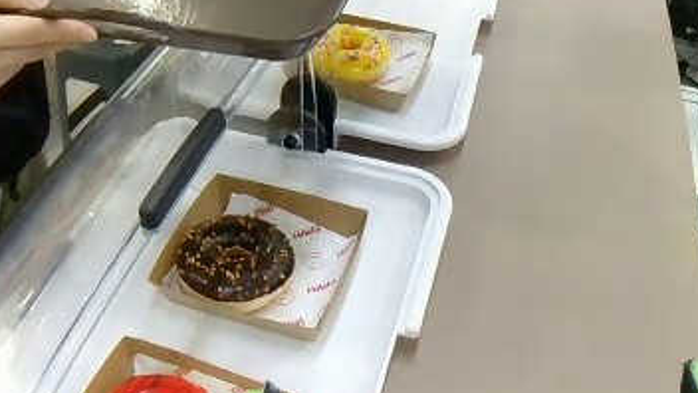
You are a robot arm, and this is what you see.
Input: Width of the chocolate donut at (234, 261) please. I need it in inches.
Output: About 3.7 inches, judging by the image.
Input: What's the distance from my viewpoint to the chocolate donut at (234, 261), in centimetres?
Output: It's 54.1 centimetres away.
